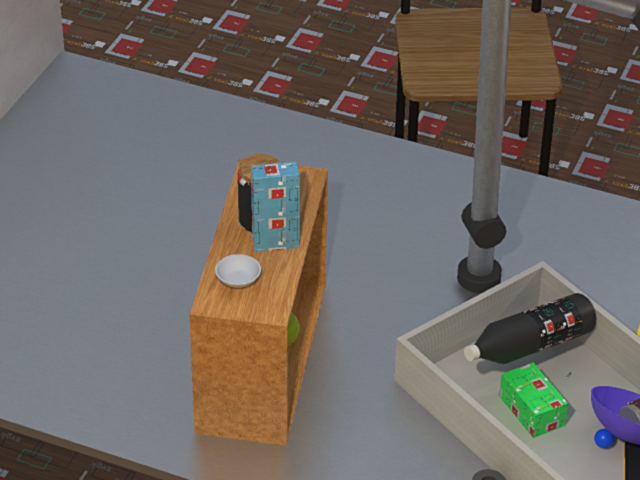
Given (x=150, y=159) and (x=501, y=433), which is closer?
(x=501, y=433)

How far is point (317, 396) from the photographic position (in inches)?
159.08

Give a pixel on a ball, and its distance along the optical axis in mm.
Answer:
(603, 438), 3910 mm

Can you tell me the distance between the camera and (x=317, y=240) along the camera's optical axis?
13.792 feet

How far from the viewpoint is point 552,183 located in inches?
180.01

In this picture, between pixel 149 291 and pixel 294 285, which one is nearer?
pixel 294 285

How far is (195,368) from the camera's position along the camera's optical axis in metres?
3.835

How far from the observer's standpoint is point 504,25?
151.29 inches

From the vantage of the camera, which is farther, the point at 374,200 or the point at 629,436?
the point at 374,200

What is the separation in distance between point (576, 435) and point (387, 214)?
0.777 m

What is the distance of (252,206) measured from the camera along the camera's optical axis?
384.0 centimetres

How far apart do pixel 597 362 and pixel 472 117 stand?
2.061 m

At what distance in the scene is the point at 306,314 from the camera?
13.827ft

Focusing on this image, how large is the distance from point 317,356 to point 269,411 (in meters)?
0.283

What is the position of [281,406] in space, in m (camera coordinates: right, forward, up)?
(-0.076, 3.865, -0.327)

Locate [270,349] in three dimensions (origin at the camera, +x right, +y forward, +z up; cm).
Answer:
(-9.5, 376.8, -21.0)

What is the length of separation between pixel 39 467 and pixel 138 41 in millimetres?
1860

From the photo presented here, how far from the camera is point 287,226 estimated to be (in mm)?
3850
